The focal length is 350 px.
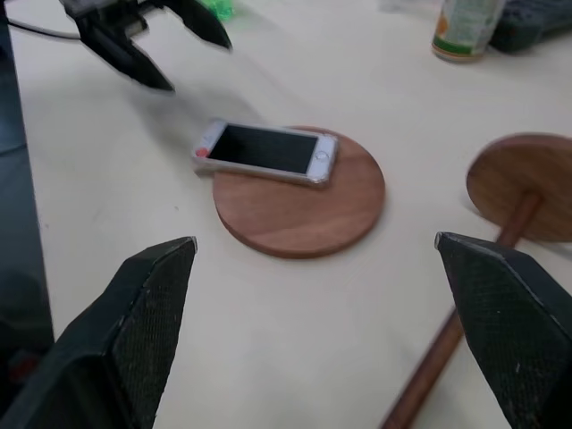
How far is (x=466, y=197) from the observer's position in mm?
291

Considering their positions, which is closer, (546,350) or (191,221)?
(546,350)

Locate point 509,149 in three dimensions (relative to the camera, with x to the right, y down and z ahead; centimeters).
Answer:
(14.6, -4.2, 22.2)

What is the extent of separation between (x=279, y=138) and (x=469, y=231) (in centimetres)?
17.4

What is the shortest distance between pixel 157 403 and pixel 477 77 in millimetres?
468

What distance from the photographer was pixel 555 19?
0.428 m

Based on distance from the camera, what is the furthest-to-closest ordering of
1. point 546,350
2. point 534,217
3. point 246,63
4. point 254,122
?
1. point 246,63
2. point 254,122
3. point 534,217
4. point 546,350

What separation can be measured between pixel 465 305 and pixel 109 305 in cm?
8.2

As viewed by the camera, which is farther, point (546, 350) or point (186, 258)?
point (186, 258)

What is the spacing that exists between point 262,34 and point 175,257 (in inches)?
18.64

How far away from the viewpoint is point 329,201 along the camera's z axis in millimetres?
278

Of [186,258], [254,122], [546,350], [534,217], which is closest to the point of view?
[546,350]

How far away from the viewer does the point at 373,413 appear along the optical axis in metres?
0.194

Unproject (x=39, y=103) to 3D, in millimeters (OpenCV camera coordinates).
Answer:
(-270, -126, 388)

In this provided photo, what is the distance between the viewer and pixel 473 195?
0.269 m

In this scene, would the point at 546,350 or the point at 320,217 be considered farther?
the point at 320,217

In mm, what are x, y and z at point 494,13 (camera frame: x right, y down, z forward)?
(237, -225, 386)

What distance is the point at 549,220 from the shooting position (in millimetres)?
239

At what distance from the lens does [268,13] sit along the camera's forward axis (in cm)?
52.3

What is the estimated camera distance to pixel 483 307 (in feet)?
0.264

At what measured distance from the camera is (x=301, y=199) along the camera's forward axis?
0.915ft

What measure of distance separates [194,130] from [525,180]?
0.927 ft

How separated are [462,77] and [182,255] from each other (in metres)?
0.433
